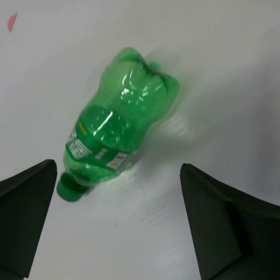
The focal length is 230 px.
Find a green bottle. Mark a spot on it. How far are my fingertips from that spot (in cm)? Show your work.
Where the fingertips would meet: pixel (116, 167), depth ~ 14.9 cm
Green bottle: pixel (115, 132), depth ~ 17.6 cm
Forward = object depth - fingertip depth = 17.6 - 14.9 = 2.7 cm
Right of the fingertips ~ -0.3 cm
Down from the fingertips ~ -2.4 cm
Distance = sqrt(forward**2 + right**2 + down**2) = sqrt(2.7**2 + (-0.3)**2 + (-2.4)**2) = 3.6 cm
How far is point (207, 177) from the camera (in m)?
0.114
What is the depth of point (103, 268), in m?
0.251
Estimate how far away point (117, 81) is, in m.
0.170
